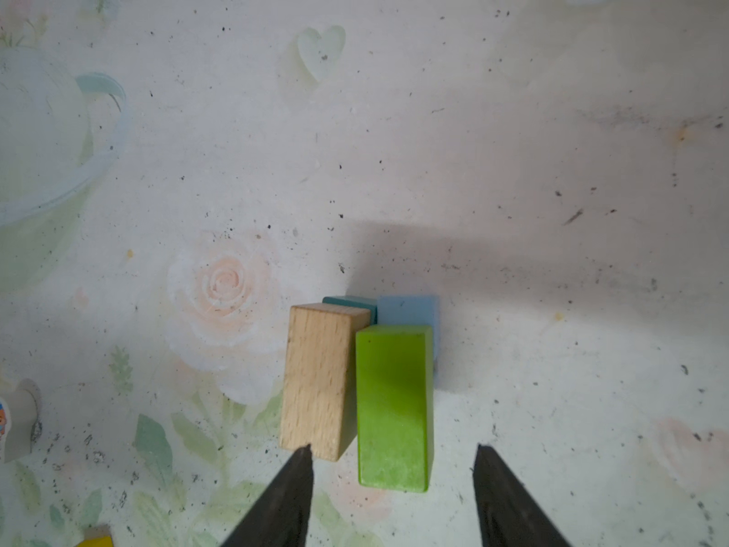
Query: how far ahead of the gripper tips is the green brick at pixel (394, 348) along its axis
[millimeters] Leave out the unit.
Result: 40
